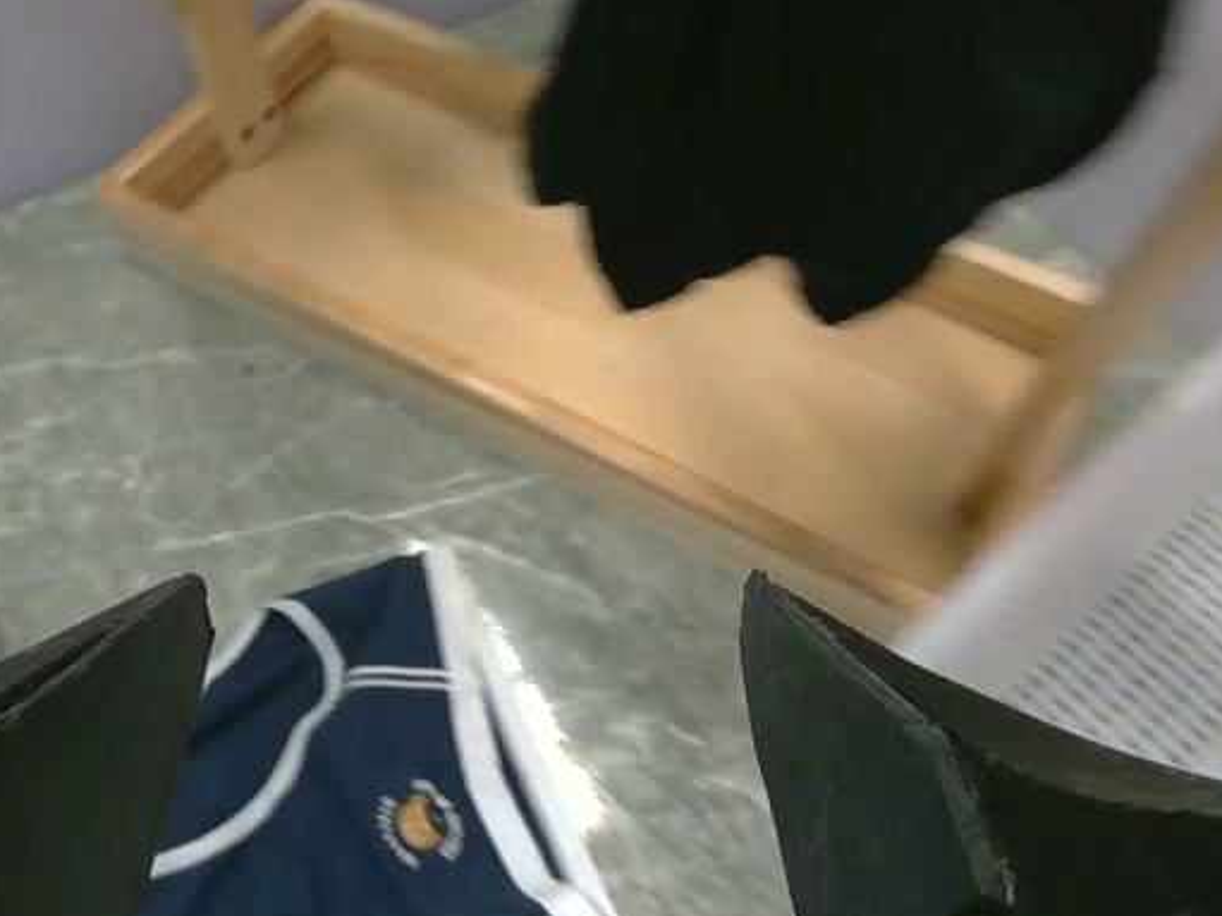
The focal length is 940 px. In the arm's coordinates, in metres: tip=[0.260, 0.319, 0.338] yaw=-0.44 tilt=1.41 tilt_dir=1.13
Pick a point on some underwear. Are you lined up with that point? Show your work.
Underwear: at (395, 744)
Spot straight below the gripper: (530, 888)
Error right in the picture ≈ -0.063 m
Error up in the picture ≈ 0.064 m
Picture right, in the arm's axes = (cos(yaw), sin(yaw)) = (cos(-0.44), sin(-0.44)) = (0.905, -0.426)
Picture up, in the arm's axes = (-sin(yaw), cos(yaw)) = (0.426, 0.905)
Move = error right × picture right + error up × picture up = -0.063 × (0.905, -0.426) + 0.064 × (0.426, 0.905) = (-0.030, 0.085) m
New position = tip + move = (0.260, 0.319) + (-0.030, 0.085) = (0.230, 0.404) m
Length of the move = √((-0.030)² + 0.085²) = 0.090 m
Lined up (within 0.02 m)? 0.090 ≥ 0.02, so no
